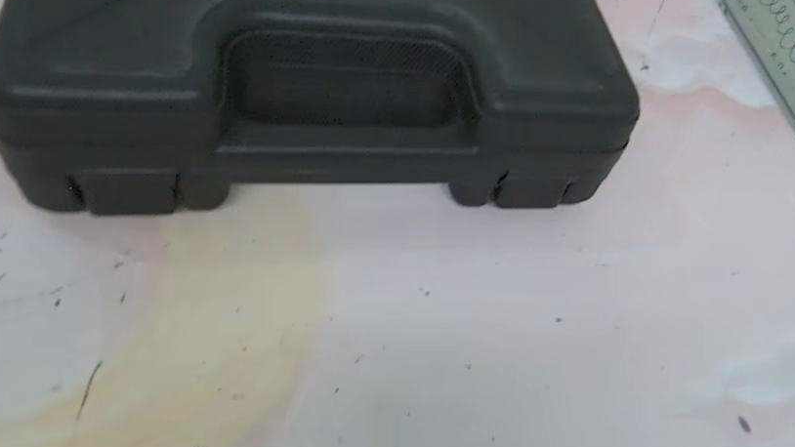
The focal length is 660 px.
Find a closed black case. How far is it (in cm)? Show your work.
Pixel: (307, 15)
Edges: (2, 7), (597, 7)
Size in pixels = 597 − 2 = 595 px
True size ≈ 23.3 cm
Distance from the camera = focal length × true size / size in pixels = 660 × 23.3 / 595 = 25.8 cm
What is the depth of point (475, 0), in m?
0.282
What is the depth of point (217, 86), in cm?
23.2
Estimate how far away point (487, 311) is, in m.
0.268
